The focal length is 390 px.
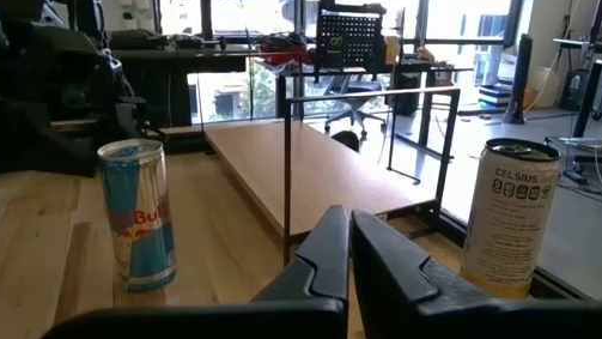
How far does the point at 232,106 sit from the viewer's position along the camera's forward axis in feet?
11.753

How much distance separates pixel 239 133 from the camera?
710 mm

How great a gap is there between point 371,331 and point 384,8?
8.661 ft

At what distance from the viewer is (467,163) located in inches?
125.48

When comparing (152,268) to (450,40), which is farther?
(450,40)

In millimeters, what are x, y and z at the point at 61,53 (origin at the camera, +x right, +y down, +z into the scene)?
(-214, -104, 352)

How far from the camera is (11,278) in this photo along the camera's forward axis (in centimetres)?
39.0

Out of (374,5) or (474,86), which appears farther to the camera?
(474,86)

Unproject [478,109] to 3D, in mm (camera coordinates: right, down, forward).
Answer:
(2209, -746, 4692)

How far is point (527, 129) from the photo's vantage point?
13.431 ft

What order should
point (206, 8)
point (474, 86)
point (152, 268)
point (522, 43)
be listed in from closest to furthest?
point (152, 268)
point (206, 8)
point (522, 43)
point (474, 86)

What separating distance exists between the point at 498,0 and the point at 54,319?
5.407 meters

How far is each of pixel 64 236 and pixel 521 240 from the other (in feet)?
1.559

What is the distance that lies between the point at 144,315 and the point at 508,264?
0.321m

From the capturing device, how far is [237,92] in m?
3.538

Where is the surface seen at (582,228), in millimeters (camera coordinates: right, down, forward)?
(1663, 348, 2201)

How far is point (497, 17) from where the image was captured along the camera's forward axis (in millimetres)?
4609

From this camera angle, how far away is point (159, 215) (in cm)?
34.0

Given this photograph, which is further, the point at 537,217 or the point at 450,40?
the point at 450,40

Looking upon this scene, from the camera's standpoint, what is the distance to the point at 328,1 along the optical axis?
2.301m

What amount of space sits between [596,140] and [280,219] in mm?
3706

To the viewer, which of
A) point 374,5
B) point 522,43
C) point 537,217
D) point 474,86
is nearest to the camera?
point 537,217

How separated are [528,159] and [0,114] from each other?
405 millimetres
